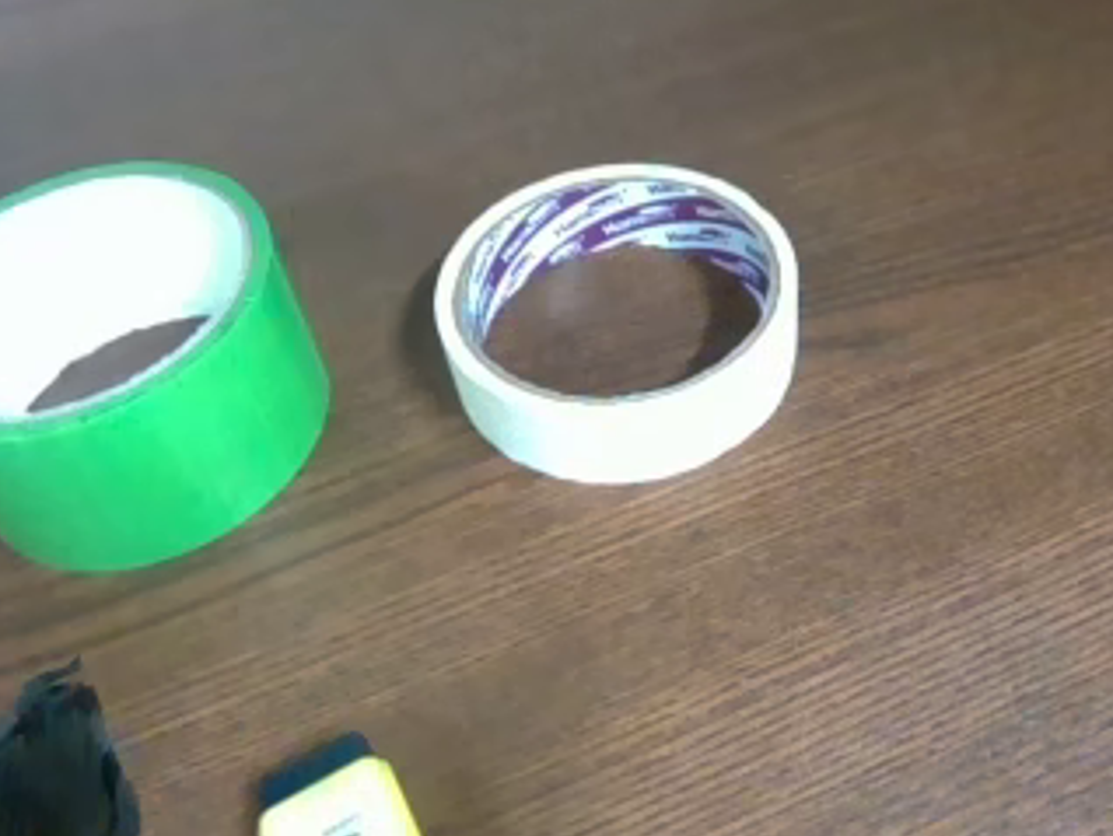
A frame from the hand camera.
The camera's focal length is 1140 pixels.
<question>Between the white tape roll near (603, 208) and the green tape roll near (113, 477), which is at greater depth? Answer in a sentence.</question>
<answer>The white tape roll sits farther back.</answer>
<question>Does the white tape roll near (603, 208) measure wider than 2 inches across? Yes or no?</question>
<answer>yes</answer>
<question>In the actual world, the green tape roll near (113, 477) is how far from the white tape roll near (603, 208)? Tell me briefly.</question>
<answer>About 6 inches.</answer>
